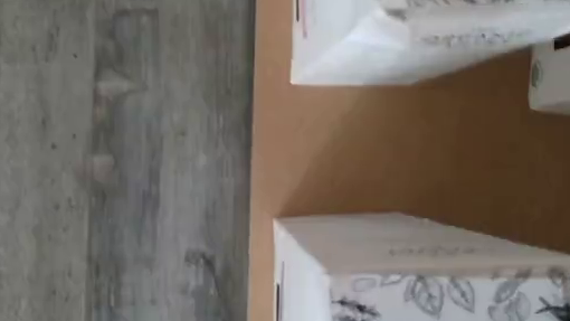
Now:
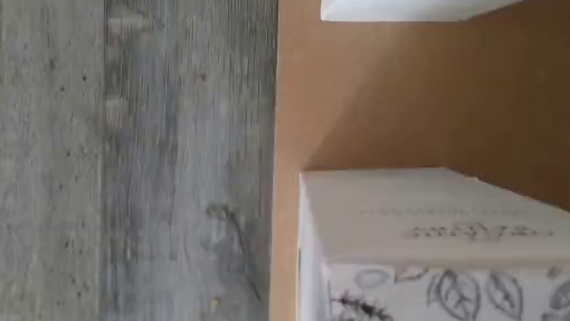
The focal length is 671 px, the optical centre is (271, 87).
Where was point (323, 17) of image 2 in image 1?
[293, 81]
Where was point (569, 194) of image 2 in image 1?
[505, 234]
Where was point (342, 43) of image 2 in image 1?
[309, 104]
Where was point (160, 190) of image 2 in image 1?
[142, 239]
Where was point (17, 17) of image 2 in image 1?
[13, 81]
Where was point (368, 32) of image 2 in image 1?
[331, 95]
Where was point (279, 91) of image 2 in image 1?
[255, 146]
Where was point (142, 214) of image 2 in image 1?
[125, 262]
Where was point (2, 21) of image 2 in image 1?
out of view
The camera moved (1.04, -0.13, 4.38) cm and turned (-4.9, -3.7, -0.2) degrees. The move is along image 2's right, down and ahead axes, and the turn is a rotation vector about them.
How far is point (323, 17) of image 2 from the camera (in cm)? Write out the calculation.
Same point in image 1: (293, 81)
Lens distortion: small
Without the rotation = (293, 81) rotated by (4.9, 3.7, 0.2) degrees = (337, 23)
Shift in x = 337 - 323 = 14 px
Pixels from centre = 337 - 271 = 66 px
Depth = (focal length · move right - pixels from centre · move ahead) / shift = (671 · 1.04 - 66 · 4.38) / 14 = (697.84 - 289.08) / 14 = 408.76 / 14 = 29.2 cm
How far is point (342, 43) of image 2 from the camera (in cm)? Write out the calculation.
Same point in image 1: (309, 104)
Lens distortion: small
Without the rotation = (309, 104) rotated by (4.9, 3.7, 0.2) degrees = (353, 47)
Shift in x = 353 - 342 = 11 px
Pixels from centre = 353 - 271 = 82 px
Depth = (focal length · move right - pixels from centre · move ahead) / shift = (671 · 1.04 - 82 · 4.38) / 11 = (697.84 - 359.16) / 11 = 338.68 / 11 = 30.8 cm
